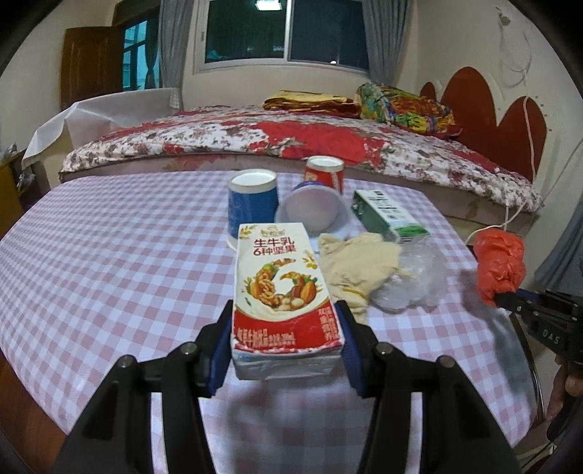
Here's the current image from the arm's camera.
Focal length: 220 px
Question: The spot at (283,287) vs the pink checked tabletop at (109,255), which is nearer the lens? Return JSON.
Answer: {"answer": "spot at (283,287)"}

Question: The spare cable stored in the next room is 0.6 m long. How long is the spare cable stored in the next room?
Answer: 0.6 m

Question: Report the depth value at the point at (115,132). [centimetres] No need to be exact. Return JSON.
Answer: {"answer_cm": 69}

Question: The point at (173,81) closer than the bed at (291,138)? Return JSON.
Answer: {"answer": false}

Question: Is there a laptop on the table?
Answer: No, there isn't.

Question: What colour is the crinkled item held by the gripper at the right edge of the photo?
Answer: The crinkled item is orange-red.

Question: Camera distance of the upright blue cup at (250,204) in centimetres? No need to be exact. Return JSON.
Answer: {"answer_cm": 23}

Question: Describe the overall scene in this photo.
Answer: A black gripper holds a package with a picture of food over a table with a checked surface, where cups, a green and white box and clear plastic items are grouped together. Another gripper reaches in from the right. Behind the table are a bed with a patterned cover and a window with grey curtains.

